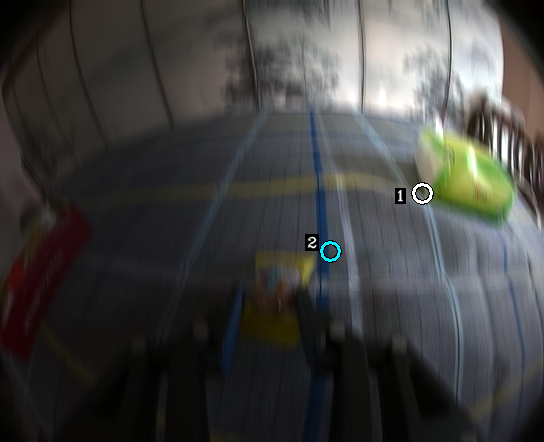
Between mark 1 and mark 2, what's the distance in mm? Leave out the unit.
144
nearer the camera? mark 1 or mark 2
mark 2
